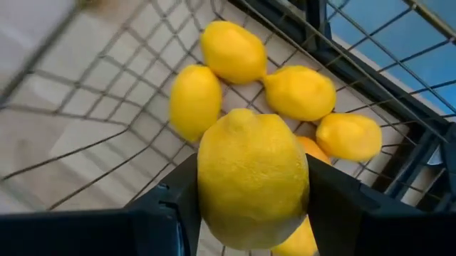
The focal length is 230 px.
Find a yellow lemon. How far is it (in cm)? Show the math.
Location: (195, 99)
Edges: (187, 140), (202, 66)
Size in the image = sqrt((202 - 187)^2 + (140 - 66)^2) = 76 px
Physical size ≈ 7.0 cm
Distance = focal length * physical size / size in the image = 230 * 7.0 / 76 = 21.2 cm
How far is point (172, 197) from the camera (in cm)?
6.6
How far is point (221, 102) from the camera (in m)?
0.223
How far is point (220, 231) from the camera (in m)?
0.085
